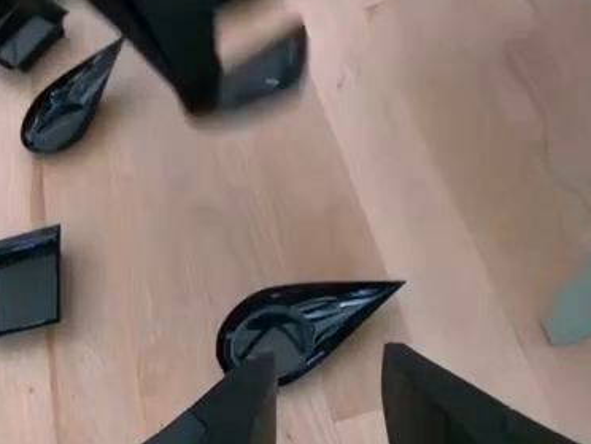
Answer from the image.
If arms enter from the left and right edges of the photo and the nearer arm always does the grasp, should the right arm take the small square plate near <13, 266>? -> no
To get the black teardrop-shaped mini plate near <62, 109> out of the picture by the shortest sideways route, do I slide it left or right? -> left
